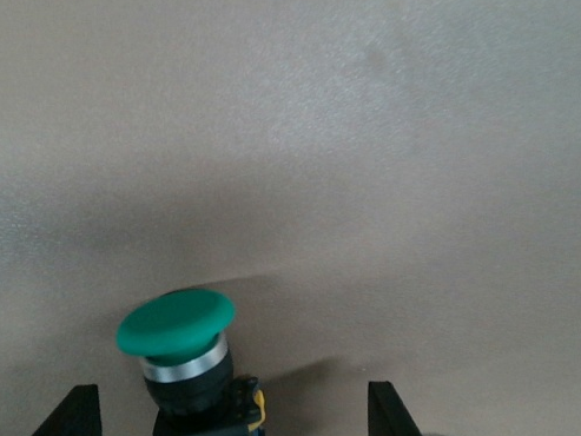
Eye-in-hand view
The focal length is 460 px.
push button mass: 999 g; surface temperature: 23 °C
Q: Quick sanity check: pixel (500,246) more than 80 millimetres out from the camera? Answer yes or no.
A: yes
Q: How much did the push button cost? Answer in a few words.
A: Can't tell from the photo.
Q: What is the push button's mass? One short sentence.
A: The push button's mass is 999 g.
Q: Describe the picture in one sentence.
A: A green mushroom-shaped push button with a silver ring and black base sits on a plain greyish-beige surface, with two dark gripper fingertips at the bottom edge.
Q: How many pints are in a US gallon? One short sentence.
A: There are 8 US pints in a US gallon.
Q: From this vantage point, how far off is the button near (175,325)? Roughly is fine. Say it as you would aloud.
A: one hundred thirty-eight millimetres
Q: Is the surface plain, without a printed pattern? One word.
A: Yes
